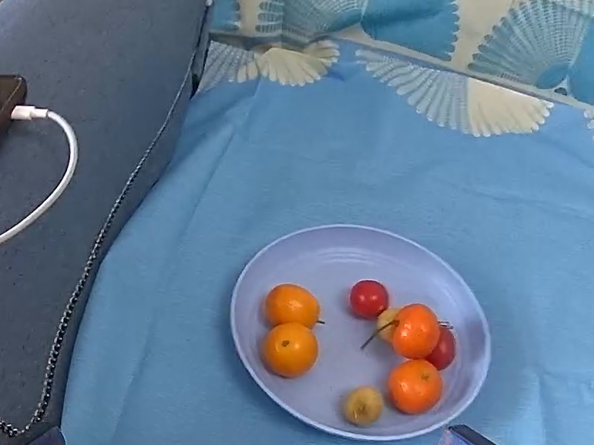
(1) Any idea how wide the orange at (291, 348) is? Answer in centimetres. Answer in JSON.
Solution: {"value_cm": 3.7}
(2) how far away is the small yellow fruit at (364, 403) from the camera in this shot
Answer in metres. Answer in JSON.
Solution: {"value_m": 0.365}
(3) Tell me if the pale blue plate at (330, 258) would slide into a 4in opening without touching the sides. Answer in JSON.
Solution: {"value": false}
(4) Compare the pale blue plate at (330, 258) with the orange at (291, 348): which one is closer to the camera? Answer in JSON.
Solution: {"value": "orange"}
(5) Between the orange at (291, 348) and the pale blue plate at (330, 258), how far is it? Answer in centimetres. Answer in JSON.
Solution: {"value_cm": 11.0}
